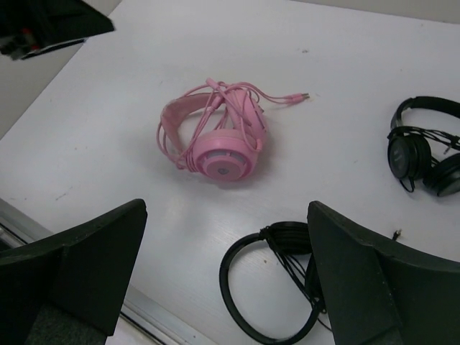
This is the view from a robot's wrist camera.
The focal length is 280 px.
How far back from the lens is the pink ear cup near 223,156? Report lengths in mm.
419 mm

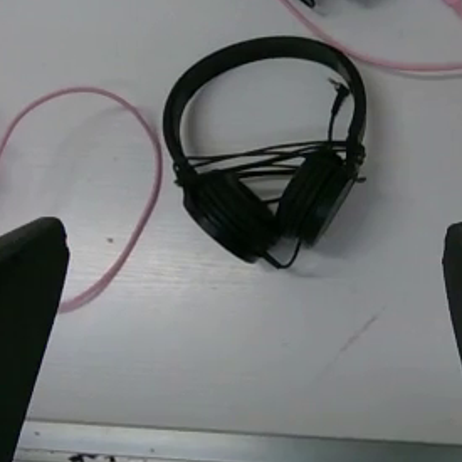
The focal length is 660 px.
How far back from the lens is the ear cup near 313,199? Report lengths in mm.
435 mm

